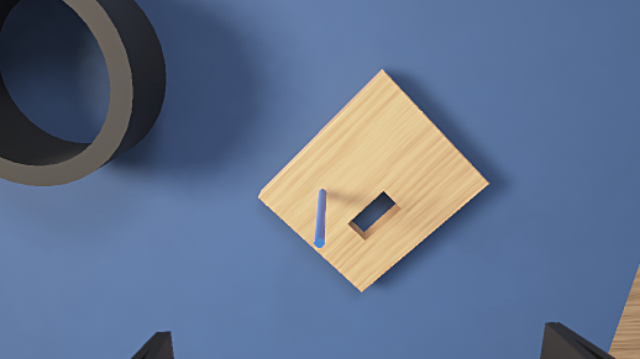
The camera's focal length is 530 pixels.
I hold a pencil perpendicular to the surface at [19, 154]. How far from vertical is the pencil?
90°
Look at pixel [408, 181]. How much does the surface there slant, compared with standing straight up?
90°
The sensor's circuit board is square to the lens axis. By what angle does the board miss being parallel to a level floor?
16°
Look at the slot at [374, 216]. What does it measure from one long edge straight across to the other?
14 mm
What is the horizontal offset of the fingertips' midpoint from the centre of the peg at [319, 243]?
24 mm
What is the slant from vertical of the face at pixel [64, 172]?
90°
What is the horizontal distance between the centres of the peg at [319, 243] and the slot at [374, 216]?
30 mm
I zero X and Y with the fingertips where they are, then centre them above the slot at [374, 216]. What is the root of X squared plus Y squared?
38 mm
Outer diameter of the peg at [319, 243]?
4 mm
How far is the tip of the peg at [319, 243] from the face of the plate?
67 mm
